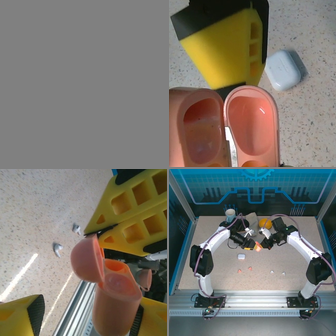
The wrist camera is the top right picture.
- Jaw opening for the white case at (286, 70)?
- 4.3 centimeters
